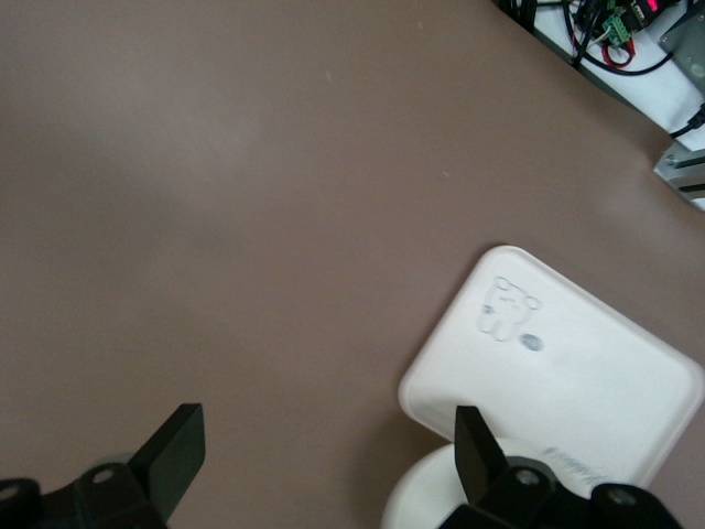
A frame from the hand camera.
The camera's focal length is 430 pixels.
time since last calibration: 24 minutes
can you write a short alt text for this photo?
a white rounded rectangular object with a cartoon animal outline lies on a brown surface near black gripper fingers.
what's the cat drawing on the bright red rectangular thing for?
the rectangular thing is actually white, and the drawing on it looks more like a little bear, though its purpose isn't clear.
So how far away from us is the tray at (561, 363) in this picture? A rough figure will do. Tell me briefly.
19 inches.
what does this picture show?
it's a view down onto a brownish surface with a white rounded item at the lower right, black gripper fingers along the bottom edge, and some wiring and electronics in the top right corner.
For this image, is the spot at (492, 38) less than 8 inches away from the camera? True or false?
false
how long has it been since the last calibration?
24 minutes
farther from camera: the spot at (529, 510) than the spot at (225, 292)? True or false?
false
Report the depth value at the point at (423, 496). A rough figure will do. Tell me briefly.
19 inches.
